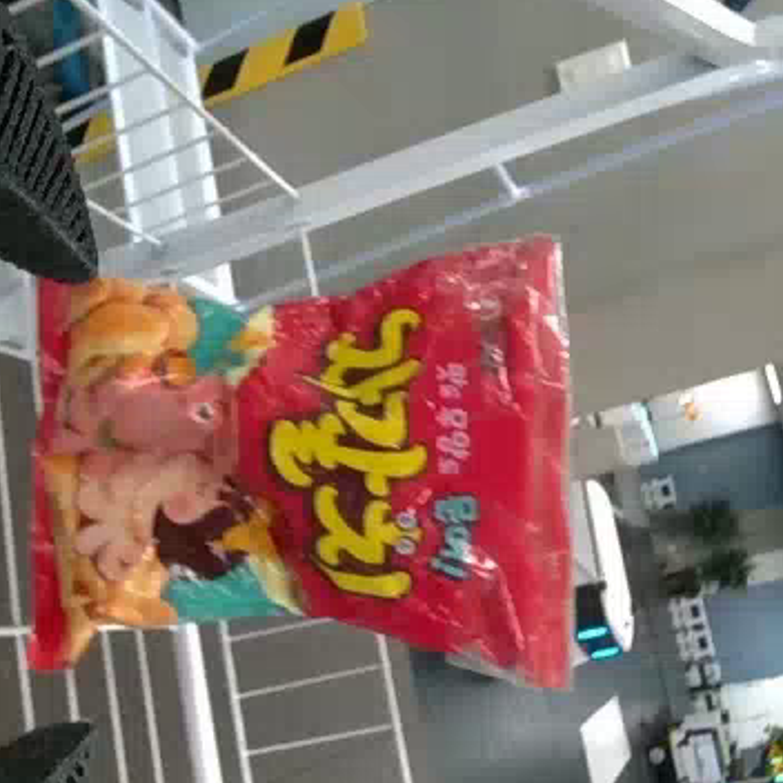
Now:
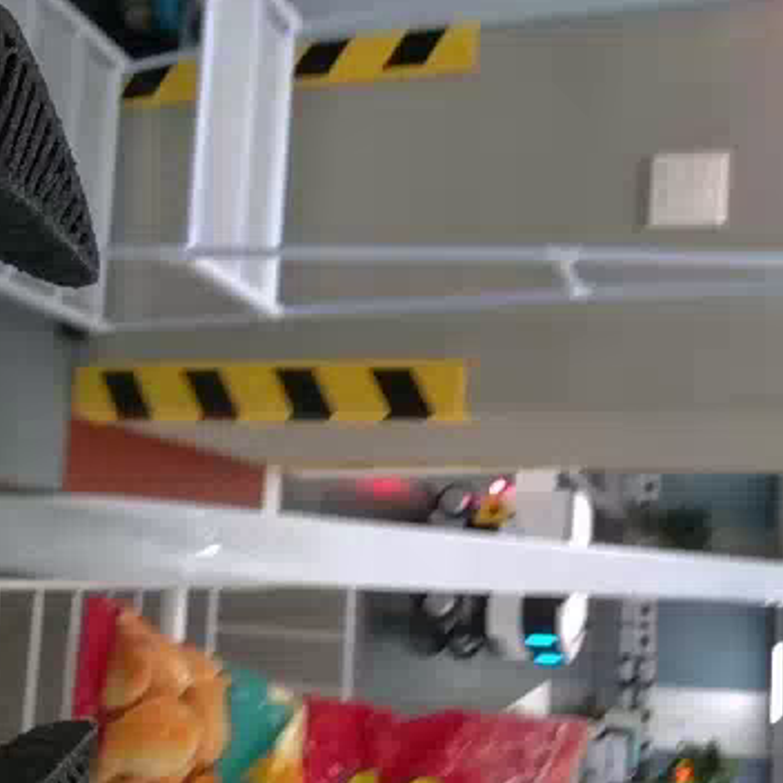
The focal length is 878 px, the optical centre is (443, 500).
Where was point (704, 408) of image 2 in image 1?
[670, 282]
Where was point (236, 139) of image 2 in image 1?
[161, 148]
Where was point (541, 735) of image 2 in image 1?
[509, 254]
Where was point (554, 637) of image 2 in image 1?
[606, 628]
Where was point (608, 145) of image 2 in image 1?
[512, 71]
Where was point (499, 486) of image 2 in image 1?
hidden
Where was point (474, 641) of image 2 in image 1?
hidden
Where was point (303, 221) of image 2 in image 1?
hidden
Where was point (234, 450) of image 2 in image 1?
hidden
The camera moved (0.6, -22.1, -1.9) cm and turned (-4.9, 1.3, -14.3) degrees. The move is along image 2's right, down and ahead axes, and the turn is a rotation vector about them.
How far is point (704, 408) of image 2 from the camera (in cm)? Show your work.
Match in image 1: (670, 282)
Lens distortion: small
Corrected for the turn = (670, 282) rotated by (4.9, -1.3, 14.3) degrees = (711, 265)
Shift in y = 265 − 408 = -143 px
Pixels from centre = 265 − 500 = -235 px
Depth = (focal length × move down − pixels from centre × move ahead) ÷ shift = (878 × (-22.1) − (-235) × (-1.9)) ÷ (-143) = (-19403.8 − 446.5) ÷ (-143) = -19850.3 ÷ (-143) = 138.8 cm
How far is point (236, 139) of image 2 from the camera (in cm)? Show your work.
Match in image 1: (161, 148)
Lens distortion: small
Corrected for the turn = (161, 148) rotated by (4.9, -1.3, 14.3) degrees = (237, -10)
Shift in y = -10 − 139 = -149 px
Pixels from centre = -10 − 500 = -510 px
Depth = (focal length × move down − pixels from centre × move ahead) ÷ shift = (878 × (-22.1) − (-510) × (-1.9)) ÷ (-149) = (-19403.8 − 969) ÷ (-149) = -20372.8 ÷ (-149) = 136.7 cm
